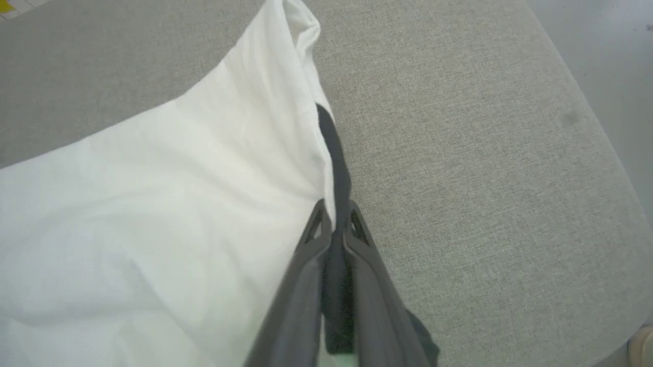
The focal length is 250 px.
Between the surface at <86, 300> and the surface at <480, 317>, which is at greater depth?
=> the surface at <86, 300>
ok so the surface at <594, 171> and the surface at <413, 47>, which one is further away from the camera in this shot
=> the surface at <413, 47>
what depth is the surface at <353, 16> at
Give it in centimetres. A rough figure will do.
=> 21cm
